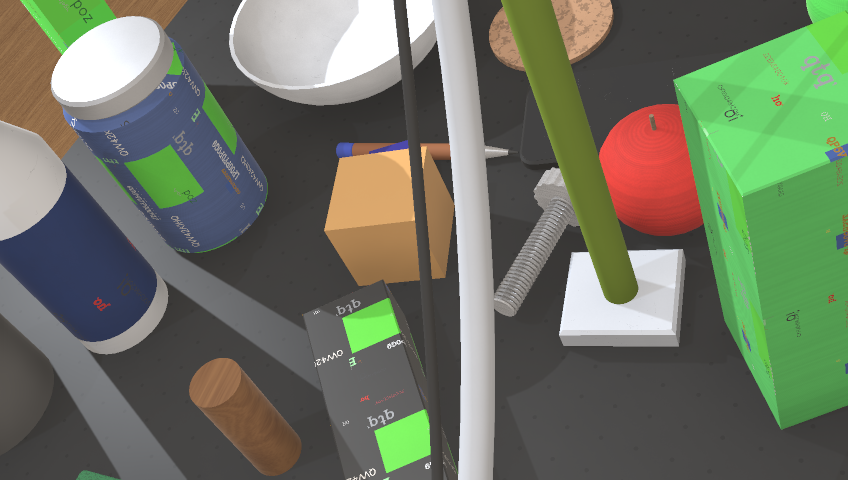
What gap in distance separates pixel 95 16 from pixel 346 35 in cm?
18.4

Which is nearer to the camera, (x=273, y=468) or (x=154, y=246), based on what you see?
(x=273, y=468)

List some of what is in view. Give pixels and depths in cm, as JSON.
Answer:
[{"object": "jar", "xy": [160, 133], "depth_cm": 65.7}, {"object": "bowl", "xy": [326, 46], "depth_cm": 82.9}]

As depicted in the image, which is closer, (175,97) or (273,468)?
(273,468)

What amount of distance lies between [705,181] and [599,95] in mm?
240

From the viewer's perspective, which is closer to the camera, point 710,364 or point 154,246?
point 710,364

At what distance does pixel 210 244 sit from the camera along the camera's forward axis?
0.729 meters

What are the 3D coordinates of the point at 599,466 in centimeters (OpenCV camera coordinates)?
(8.8, 11.3, 55.8)

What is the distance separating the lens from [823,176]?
0.408 metres

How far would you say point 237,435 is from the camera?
58.2 cm

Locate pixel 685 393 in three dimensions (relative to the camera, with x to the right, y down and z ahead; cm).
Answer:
(13.3, 7.8, 56.7)

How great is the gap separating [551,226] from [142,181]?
0.251 m

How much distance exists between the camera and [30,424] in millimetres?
693

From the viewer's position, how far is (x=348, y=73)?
0.802 m

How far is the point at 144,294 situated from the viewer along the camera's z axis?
27.62 inches

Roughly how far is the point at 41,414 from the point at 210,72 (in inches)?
11.77

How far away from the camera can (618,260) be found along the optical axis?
22.32 inches

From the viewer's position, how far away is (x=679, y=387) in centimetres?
57.0
